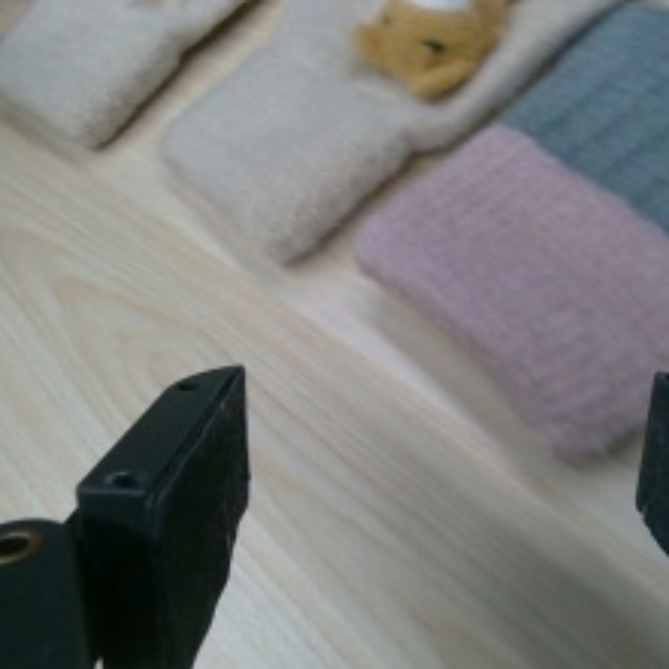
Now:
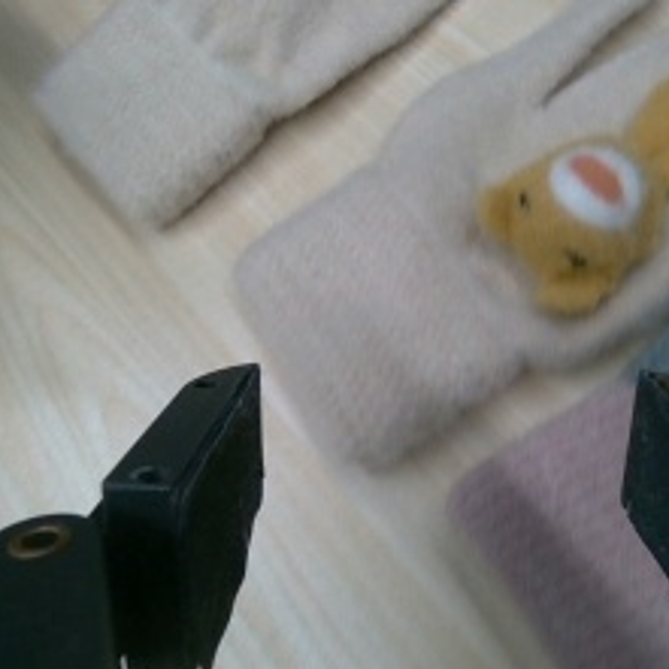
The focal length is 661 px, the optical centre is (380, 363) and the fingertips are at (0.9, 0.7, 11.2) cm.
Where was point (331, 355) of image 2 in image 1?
[242, 168]
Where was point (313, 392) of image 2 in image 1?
[230, 198]
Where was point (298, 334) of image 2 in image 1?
[214, 167]
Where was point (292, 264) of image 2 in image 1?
[206, 124]
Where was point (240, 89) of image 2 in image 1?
[153, 22]
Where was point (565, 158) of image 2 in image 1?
out of view
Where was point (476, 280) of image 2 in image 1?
[360, 95]
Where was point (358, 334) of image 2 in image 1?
[263, 149]
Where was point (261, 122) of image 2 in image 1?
[174, 44]
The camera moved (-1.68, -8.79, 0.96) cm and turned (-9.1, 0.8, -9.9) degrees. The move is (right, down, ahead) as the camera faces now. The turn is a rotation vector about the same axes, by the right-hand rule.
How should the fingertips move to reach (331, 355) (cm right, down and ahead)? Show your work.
In image 1: (242, 168)
Lens distortion: small
Corrected for the turn = (242, 168) rotated by (9.1, -0.8, 9.9) degrees = (270, 23)
Disparity in y = 23 − 355 = -332 px
Pixels from centre = 23 − 363 = -340 px
Depth = (focal length × move down − pixels from centre × move ahead) / disparity = (661 × (-8.79) − (-340) × 0.96) / (-332) = (-5810.19 − (-326.4)) / (-332) = -5483.79 / (-332) = 16.5 cm
Right of the camera = (x − centre x) × depth / focal length = (331 − 380) × 16.5 / 661 = -1.2 cm
Down from the camera = (y − centre y) × depth / focal length = (355 − 363) × 16.5 / 661 = -0.2 cm
Offset = (right, down, depth) − fingertips = (-1.2, -0.2, 16.5) − (0.9, 0.7, 11.2) = (-2.1, -0.9, 5.3) cm
Between the fingers? no
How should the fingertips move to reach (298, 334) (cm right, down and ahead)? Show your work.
In image 1: (214, 167)
Lens distortion: small
Corrected for the turn = (214, 167) rotated by (9.1, -0.8, 9.9) degrees = (241, 17)
Disparity in y = 17 − 334 = -317 px
Pixels from centre = 17 − 363 = -346 px
Depth = (focal length × move down − pixels from centre × move ahead) / disparity = (661 × (-8.79) − (-346) × 0.96) / (-317) = (-5810.19 − (-332.16)) / (-317) = -5478.03 / (-317) = 17.3 cm
Right of the camera = (x − centre x) × depth / focal length = (298 − 380) × 17.3 / 661 = -2.1 cm
Down from the camera = (y − centre y) × depth / focal length = (334 − 363) × 17.3 / 661 = -0.8 cm
Offset = (right, down, depth) − fingertips = (-2.1, -0.8, 17.3) − (0.9, 0.7, 11.2) = (-3.0, -1.5, 6.1) cm
Between the fingers? no
